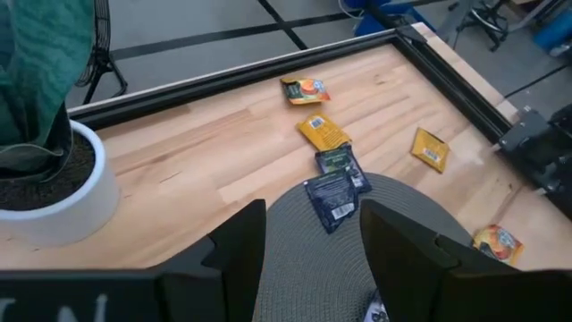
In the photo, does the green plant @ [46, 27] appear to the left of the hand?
yep
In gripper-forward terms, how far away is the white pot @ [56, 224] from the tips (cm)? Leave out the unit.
10.6
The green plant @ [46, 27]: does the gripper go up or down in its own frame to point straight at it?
up
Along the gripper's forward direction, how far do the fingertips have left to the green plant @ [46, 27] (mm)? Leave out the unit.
88
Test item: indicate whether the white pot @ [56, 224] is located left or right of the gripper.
left
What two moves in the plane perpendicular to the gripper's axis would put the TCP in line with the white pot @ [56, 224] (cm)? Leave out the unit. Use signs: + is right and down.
[-20.0, 7.2]
